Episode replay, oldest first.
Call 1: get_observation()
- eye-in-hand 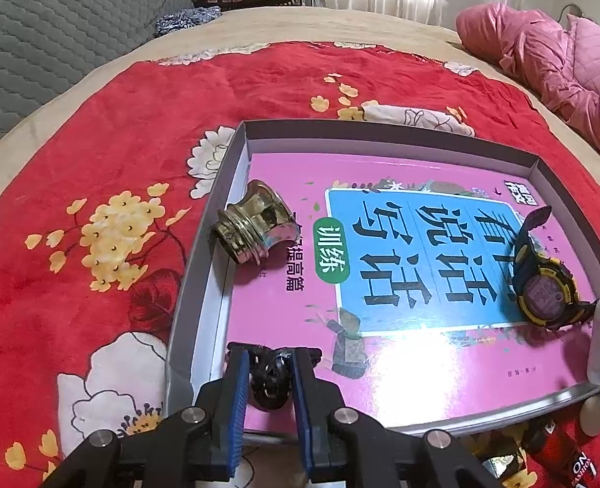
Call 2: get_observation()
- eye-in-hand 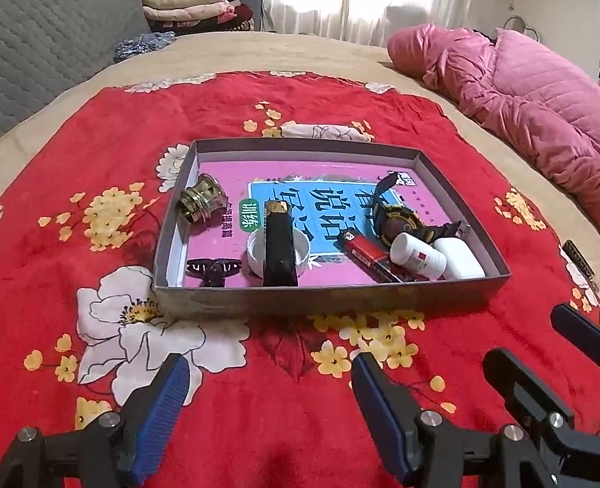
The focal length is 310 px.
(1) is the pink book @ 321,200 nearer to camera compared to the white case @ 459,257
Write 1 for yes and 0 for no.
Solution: 0
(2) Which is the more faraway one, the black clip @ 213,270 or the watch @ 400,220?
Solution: the watch
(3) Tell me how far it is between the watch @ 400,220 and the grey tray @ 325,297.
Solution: 0.103 m
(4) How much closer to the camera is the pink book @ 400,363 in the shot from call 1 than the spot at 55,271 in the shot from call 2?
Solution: 0.069 m
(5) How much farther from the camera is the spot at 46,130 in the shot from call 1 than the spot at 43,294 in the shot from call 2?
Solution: 0.153 m
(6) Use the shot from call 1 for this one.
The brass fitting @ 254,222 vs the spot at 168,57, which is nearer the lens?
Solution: the brass fitting @ 254,222
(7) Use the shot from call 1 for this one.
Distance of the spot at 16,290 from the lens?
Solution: 0.152 m
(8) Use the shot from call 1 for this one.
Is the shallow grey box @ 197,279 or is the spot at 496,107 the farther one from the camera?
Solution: the spot at 496,107
